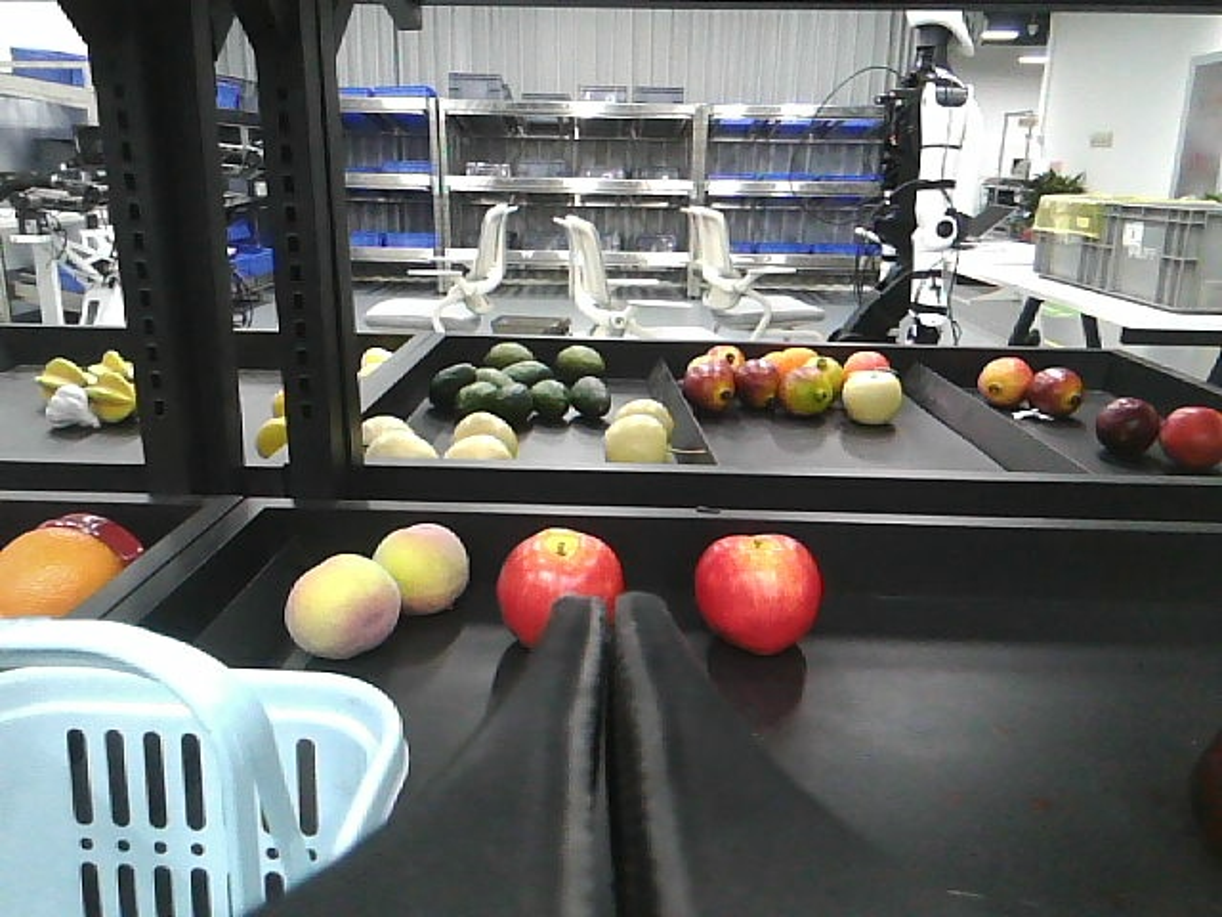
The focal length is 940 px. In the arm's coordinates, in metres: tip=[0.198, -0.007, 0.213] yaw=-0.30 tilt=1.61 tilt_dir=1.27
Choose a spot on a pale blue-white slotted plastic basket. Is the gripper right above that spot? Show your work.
Pale blue-white slotted plastic basket: pixel (146, 753)
Where the gripper would land: below the picture
Error right in the picture ≈ -0.181 m
Error up in the picture ≈ 0.235 m
Picture right, in the arm's axes = (cos(yaw), sin(yaw)) = (cos(-0.30), sin(-0.30)) = (0.955, -0.296)
Picture up, in the arm's axes = (-sin(yaw), cos(yaw)) = (0.296, 0.955)
Move = error right × picture right + error up × picture up = -0.181 × (0.955, -0.296) + 0.235 × (0.296, 0.955) = (-0.103, 0.278) m
Goal = tip + move = (0.198, -0.007) + (-0.103, 0.278) = (0.095, 0.271) m
Length of the move = √((-0.103)² + 0.278²) = 0.296 m
Lined up (within 0.02 m)? 0.296 ≥ 0.02, so no
